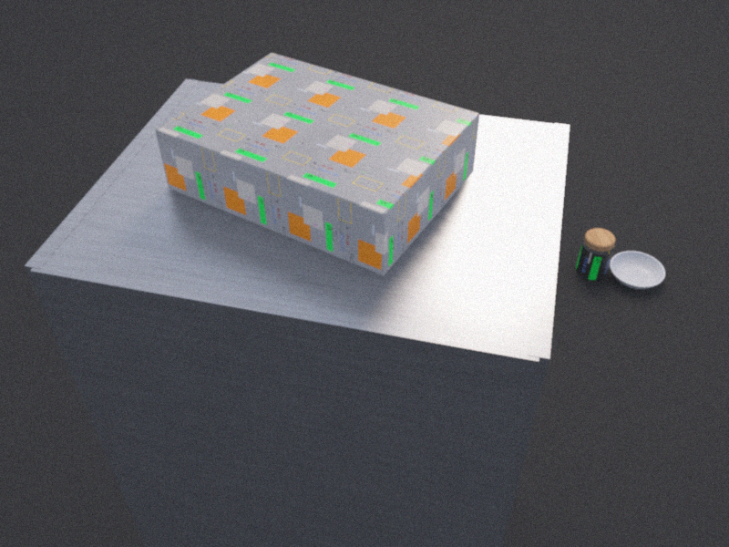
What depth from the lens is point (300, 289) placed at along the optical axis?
1.796ft

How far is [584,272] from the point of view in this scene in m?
1.462

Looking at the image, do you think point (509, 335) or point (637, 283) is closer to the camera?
point (509, 335)

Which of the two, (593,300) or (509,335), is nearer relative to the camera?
(509,335)

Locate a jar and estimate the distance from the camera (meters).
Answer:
(595, 254), 1.422 meters

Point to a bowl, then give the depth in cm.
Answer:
(637, 270), 149.2 cm

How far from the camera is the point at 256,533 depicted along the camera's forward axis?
77.0 centimetres

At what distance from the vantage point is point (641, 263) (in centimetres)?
149.8

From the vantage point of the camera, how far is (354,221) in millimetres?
537

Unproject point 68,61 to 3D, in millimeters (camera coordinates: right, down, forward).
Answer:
(-867, -621, 2173)

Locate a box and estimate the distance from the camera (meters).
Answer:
(322,158), 0.568 meters

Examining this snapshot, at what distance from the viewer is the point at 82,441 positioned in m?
1.206

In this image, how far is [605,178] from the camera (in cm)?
173.0

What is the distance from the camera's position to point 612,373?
1.303 meters

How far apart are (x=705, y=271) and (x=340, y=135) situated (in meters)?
1.152

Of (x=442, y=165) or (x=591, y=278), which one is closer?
(x=442, y=165)

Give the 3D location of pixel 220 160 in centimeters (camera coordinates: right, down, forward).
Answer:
(-11.3, -8.8, 57.9)

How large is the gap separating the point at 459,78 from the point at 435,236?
1.593m

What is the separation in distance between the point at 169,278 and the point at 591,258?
3.457 ft

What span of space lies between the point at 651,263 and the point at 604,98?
688mm
